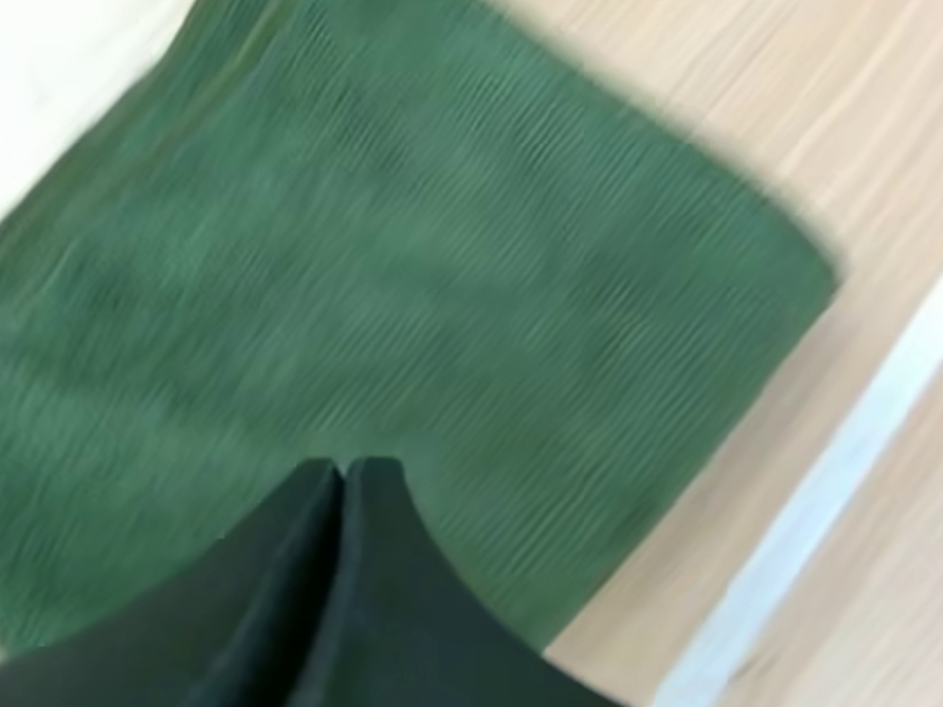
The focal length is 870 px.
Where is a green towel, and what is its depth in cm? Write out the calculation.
Location: (367, 227)
Edges: (7, 648), (610, 97)
Apparent size = sqrt((610 - 7)^2 + (648 - 97)^2) = 817 px
Real size: about 19.4 cm
Distance from the camera = focal length * real size / apparent size = 870 * 19.4 / 817 = 20.7 cm
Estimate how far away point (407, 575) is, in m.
0.08
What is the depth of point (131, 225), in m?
0.22
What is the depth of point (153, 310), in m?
0.22
